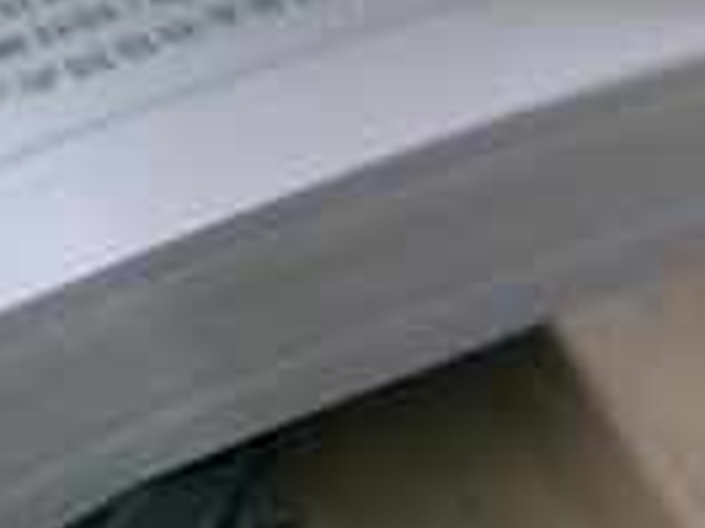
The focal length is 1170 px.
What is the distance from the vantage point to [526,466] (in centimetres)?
13.5

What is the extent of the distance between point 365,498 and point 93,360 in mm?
47

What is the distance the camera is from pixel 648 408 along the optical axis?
0.142m

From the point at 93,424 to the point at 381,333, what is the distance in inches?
1.08

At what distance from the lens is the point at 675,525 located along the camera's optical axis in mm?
131

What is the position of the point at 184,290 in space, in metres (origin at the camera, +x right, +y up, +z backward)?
(-0.013, -0.002, -0.095)

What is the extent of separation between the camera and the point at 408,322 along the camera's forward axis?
0.106m

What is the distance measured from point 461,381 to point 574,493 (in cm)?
2.0

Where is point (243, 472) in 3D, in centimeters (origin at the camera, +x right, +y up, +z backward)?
(-0.8, -1.6, -8.9)

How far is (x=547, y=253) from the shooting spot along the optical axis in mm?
108

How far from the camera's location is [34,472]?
0.098m

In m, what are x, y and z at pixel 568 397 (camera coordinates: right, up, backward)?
(0.027, -0.017, -0.142)

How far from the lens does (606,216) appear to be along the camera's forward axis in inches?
4.27

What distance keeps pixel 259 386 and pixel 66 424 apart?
0.018 m

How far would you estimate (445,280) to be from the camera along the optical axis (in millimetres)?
105

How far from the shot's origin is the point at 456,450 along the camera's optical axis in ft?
0.448
